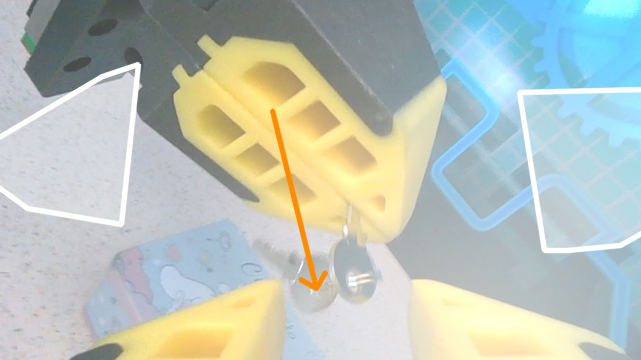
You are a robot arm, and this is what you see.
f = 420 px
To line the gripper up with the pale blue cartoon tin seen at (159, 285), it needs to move 14 cm to the left.
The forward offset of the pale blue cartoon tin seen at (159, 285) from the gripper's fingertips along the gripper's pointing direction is 17 cm.
